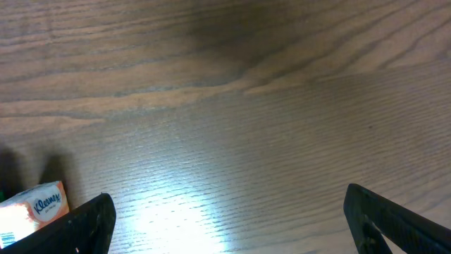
> I'd like the distance from the camera to the tissue pack seen at (32,207). Reply in plain English.
The photo places the tissue pack seen at (32,207) at a depth of 17.6 cm.
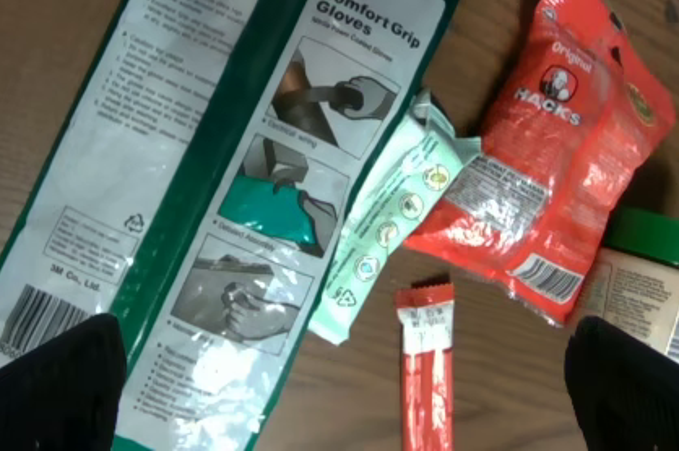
> I'd like the distance from the camera to the green glove package. Reply in plain English.
The photo places the green glove package at a depth of 23.0 cm.
